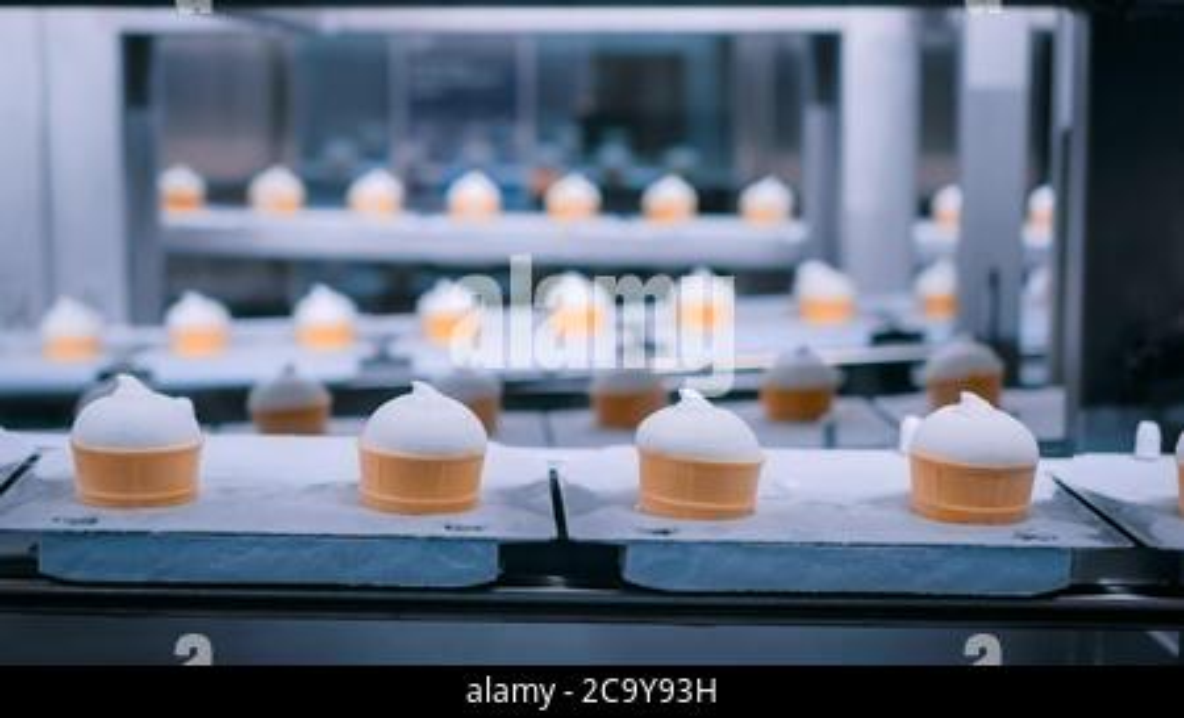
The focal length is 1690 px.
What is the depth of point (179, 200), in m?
3.75
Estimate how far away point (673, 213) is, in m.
3.65
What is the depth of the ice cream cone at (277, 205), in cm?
370.5
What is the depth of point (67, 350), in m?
2.67
